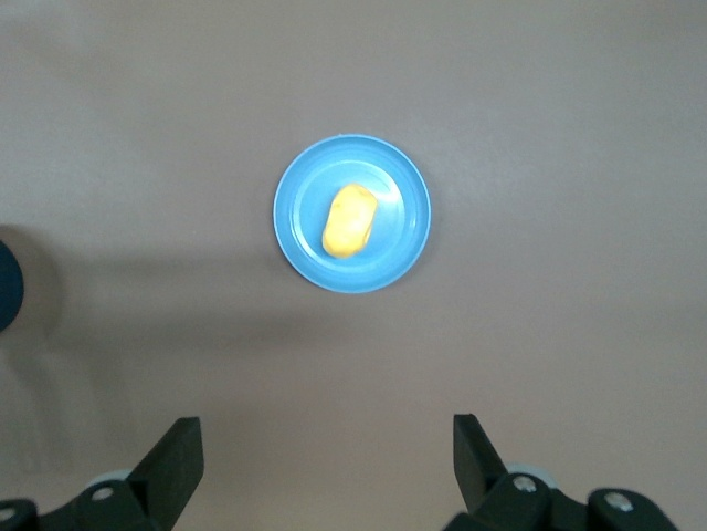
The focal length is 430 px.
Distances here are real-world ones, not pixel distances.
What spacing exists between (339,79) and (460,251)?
0.887ft

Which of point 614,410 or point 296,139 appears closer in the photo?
point 296,139

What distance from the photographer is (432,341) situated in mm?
583

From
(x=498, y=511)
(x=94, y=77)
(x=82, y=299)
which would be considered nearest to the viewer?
(x=498, y=511)

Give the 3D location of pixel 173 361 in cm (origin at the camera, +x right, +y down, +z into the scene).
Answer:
(-25.1, 12.9, 58.7)

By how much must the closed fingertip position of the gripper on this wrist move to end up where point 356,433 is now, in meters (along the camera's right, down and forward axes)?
(0.011, 0.174, 0.437)

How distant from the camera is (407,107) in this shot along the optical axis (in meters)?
0.543

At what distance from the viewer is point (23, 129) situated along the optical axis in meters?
0.546

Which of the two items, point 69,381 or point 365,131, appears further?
point 69,381

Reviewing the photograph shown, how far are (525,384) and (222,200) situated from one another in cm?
48.1

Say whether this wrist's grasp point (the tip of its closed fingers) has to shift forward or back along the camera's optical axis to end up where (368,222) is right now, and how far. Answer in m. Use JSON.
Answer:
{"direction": "forward", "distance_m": 0.354}

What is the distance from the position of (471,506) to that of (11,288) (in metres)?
0.625

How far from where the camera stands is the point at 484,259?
569 millimetres

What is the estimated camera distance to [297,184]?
1.782 feet

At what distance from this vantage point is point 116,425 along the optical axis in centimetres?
59.9

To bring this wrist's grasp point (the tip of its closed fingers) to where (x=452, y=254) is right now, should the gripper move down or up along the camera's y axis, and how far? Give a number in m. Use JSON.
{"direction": "up", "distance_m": 0.076}

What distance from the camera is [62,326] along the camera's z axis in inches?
22.85

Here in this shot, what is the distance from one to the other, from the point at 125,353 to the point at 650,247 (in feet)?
2.383

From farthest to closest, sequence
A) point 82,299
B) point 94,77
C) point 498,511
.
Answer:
point 82,299, point 94,77, point 498,511

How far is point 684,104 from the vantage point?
54.2 cm

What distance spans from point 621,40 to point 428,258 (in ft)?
1.195

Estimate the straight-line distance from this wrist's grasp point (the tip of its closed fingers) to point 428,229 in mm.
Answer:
405

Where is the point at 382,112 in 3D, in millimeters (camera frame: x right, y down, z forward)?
(34, -197, 544)

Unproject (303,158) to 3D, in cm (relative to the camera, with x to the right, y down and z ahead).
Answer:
(-6.6, -13.5, 53.1)

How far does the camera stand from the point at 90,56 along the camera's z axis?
1.753 ft

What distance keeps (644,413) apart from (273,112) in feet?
2.148

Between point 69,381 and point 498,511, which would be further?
point 69,381
